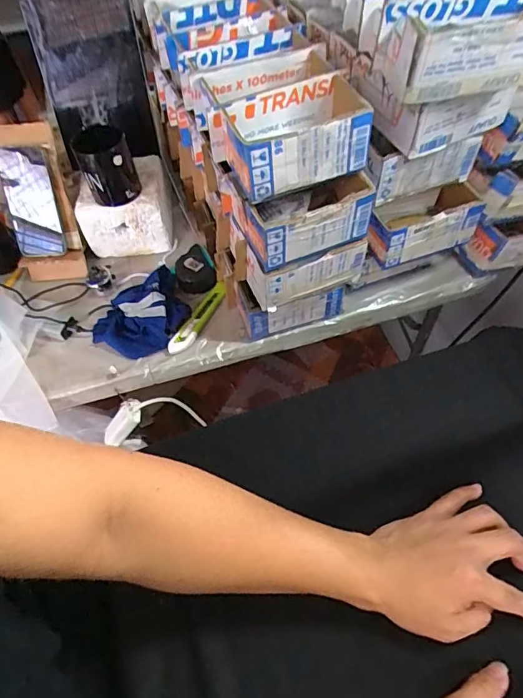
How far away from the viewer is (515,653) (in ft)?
1.254

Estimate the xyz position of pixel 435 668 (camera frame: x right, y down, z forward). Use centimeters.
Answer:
(14.3, 26.3, 37.5)

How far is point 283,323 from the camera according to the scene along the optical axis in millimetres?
726

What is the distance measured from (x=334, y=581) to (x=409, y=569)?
6.7 cm

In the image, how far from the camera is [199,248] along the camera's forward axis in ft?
2.780

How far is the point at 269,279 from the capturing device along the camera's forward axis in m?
0.614

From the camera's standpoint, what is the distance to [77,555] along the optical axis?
0.930 feet

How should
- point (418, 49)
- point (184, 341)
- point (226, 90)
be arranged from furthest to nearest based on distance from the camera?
point (184, 341) → point (226, 90) → point (418, 49)

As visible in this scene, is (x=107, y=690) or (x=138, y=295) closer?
(x=107, y=690)

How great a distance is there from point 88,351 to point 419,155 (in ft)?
1.904

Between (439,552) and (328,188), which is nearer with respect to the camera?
(439,552)

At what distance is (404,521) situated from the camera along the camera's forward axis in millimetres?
432

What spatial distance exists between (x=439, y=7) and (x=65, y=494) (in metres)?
0.590

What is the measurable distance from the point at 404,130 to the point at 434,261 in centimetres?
29.6

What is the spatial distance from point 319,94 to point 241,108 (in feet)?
0.352

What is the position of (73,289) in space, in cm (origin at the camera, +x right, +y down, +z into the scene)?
(-34.1, -10.8, 82.4)

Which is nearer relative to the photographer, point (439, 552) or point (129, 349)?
point (439, 552)

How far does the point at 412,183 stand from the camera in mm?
661

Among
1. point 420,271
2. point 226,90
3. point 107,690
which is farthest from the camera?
point 420,271

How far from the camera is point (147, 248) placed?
0.859m

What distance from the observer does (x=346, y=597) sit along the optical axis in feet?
1.225

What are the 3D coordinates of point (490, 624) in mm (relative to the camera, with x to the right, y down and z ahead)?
(197, 237, 392)

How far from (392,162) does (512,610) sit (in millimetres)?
520
